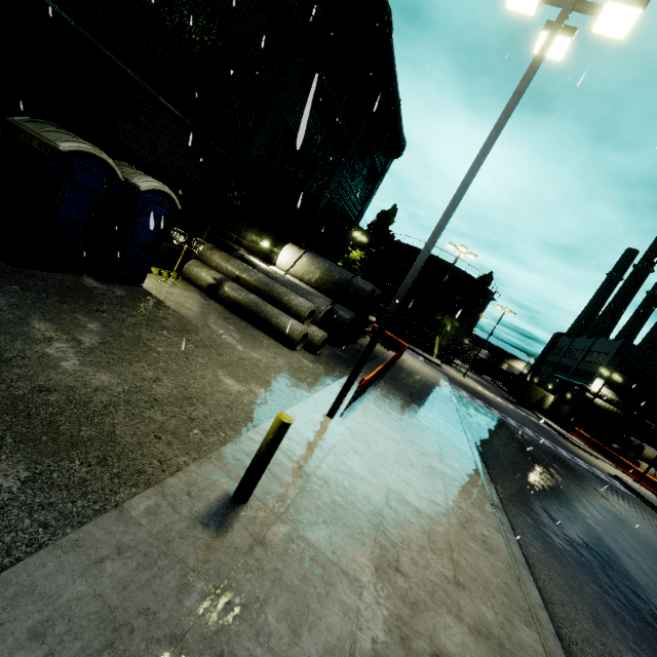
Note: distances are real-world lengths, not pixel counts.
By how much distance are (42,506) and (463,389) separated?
31.7 metres

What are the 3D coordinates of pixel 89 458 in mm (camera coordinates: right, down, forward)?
(-2659, 1447, 3660)

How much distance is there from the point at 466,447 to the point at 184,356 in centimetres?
982

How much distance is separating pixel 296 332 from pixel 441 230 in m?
6.45

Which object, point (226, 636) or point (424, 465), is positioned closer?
point (226, 636)

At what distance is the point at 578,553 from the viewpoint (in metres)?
8.62

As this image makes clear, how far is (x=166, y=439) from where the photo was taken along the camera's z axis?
4539 millimetres

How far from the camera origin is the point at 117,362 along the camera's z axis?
563 cm

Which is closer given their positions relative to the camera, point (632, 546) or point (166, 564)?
point (166, 564)

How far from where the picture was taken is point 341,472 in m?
5.79

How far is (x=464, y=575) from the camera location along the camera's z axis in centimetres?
491

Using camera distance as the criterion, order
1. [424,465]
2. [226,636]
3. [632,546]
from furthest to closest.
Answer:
[632,546], [424,465], [226,636]

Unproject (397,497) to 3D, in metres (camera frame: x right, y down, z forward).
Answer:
(1.27, 3.08, 6.00)

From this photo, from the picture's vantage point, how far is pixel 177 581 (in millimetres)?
2820

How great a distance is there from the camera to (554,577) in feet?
22.4

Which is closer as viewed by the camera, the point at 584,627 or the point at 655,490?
the point at 584,627

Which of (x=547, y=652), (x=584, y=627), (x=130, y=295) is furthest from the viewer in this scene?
(x=130, y=295)

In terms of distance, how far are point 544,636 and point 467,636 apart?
1.61 m

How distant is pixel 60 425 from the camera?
386 centimetres

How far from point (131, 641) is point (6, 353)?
4.15 m

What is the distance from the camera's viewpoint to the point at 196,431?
5027mm

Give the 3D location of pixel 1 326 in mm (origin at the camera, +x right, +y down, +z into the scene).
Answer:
(-4918, -23, 4941)

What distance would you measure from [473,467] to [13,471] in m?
10.4
